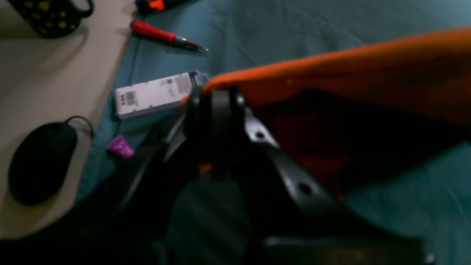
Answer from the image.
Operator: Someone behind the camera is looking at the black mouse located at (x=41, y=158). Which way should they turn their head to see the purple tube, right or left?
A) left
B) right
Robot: B) right
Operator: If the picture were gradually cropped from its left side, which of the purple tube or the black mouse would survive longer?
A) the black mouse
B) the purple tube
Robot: B) the purple tube
